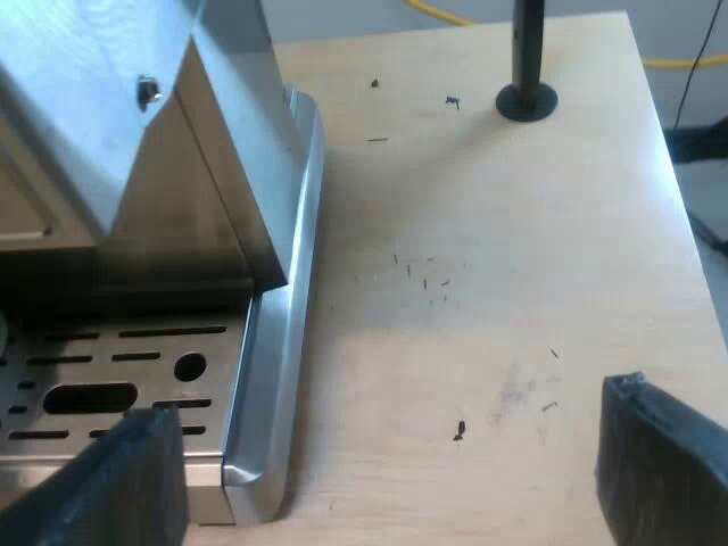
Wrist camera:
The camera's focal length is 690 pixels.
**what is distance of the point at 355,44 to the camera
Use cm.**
65.4 cm.

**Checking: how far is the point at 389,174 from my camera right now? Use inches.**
21.7 in.

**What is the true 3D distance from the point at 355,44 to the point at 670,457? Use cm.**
62.1 cm.

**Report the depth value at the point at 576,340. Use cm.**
44.2 cm.

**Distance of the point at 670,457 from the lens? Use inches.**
3.5 in.

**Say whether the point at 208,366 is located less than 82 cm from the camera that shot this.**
Yes.

